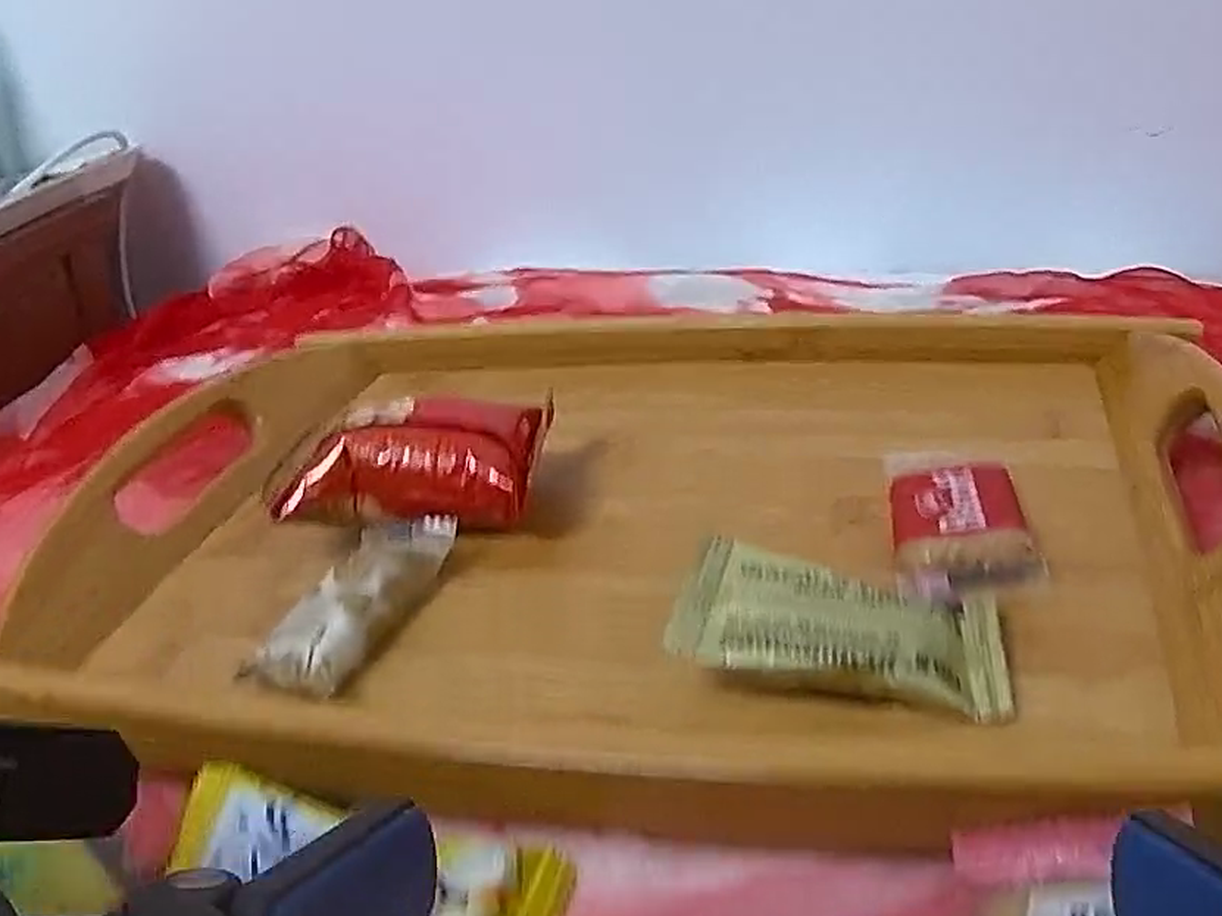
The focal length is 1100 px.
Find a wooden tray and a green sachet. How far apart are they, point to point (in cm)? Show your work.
Wooden tray: pixel (533, 694), depth: about 25.8 cm
Green sachet: pixel (753, 613), depth: about 25.1 cm
Offset in the image plane: about 5.7 cm
Depth offset = 25.8 - 25.1 = 0.7 cm
Total distance = sqrt(offset in the image plane^2 + depth offset^2) = sqrt(5.7^2 + 0.7^2) = 5.7 cm
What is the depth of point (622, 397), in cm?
40.6
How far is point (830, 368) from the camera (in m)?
0.415
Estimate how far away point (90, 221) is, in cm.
62.2
